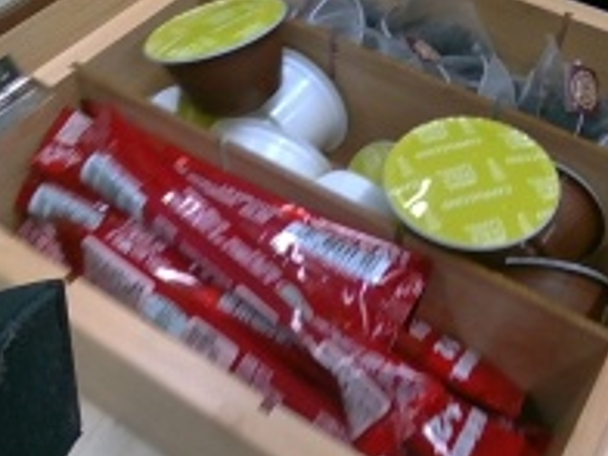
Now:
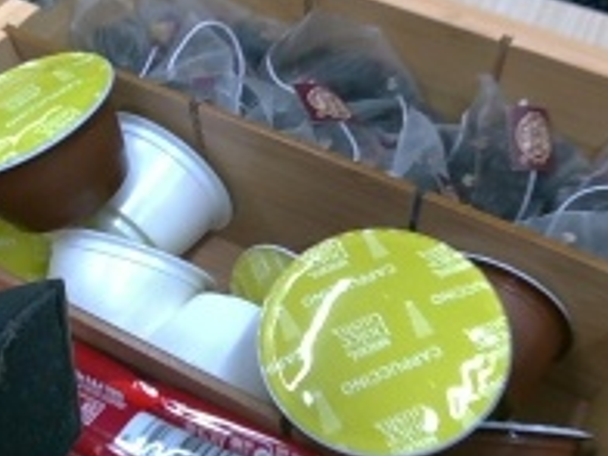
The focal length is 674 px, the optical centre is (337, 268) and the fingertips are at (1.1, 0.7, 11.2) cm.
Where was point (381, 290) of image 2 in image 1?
[471, 152]
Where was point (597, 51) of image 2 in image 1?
out of view
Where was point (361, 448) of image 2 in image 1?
[454, 239]
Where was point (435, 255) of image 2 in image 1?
[509, 137]
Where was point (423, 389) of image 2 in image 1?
[498, 209]
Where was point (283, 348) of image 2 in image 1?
[401, 181]
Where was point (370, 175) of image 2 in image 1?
[461, 92]
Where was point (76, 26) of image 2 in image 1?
out of view
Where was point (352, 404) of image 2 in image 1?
[448, 214]
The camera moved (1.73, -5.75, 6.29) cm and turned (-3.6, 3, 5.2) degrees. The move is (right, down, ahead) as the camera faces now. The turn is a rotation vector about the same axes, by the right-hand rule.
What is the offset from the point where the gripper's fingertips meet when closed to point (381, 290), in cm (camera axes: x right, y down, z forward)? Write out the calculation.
Match in image 1: (471, 152)
Lens distortion: small
Corrected for the turn = (471, 152) rotated by (3.6, -3, -5.2) degrees = (423, 99)
Shift in y = 99 − 290 = -191 px
Pixels from centre = 99 − 268 = -169 px
Depth = (focal length × move down − pixels from centre × move ahead) ÷ shift = (674 × (-5.75) − (-169) × 6.29) ÷ (-191) = (-3875.5 − (-1063.01)) ÷ (-191) = -2812.49 ÷ (-191) = 14.7 cm
Right of the camera = (x − centre x) × depth ÷ focal length = (381 − 337) × 14.7 ÷ 674 = 1.0 cm
Down from the camera = (y − centre y) × depth ÷ focal length = (290 − 268) × 14.7 ÷ 674 = 0.5 cm
Offset = (right, down, depth) − fingertips = (1.0, 0.5, 14.7) − (1.1, 0.7, 11.2) = (-0.1, -0.2, 3.5) cm
Between the fingers? no
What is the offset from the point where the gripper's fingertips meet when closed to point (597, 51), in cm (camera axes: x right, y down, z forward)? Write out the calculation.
Match in image 1: out of view, so can't triangulate
Estimated depth ≈ 20.7 cm
Right of the camera = (x − centre x) × depth ÷ focal length = (597 − 337) × 20.7 ÷ 674 = 8.0 cm
Down from the camera = (y − centre y) × depth ÷ focal length = (51 − 268) × 20.7 ÷ 674 = -6.7 cm
Offset = (right, down, depth) − fingertips = (8.0, -6.7, 20.7) − (1.1, 0.7, 11.2) = (6.9, -7.4, 9.5) cm
Between the fingers? no
